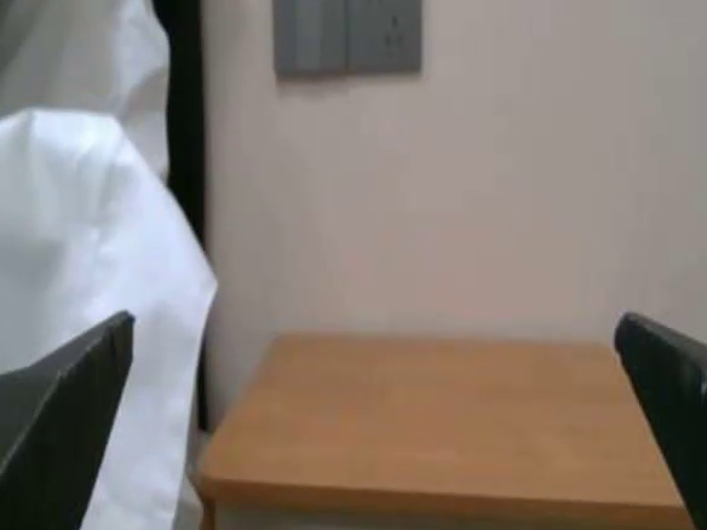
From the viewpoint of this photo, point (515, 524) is 399 mm away.
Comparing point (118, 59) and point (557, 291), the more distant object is point (557, 291).
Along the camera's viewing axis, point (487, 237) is 715 mm out.
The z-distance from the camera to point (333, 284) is 730 mm.
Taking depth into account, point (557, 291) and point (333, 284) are 268 mm apart.
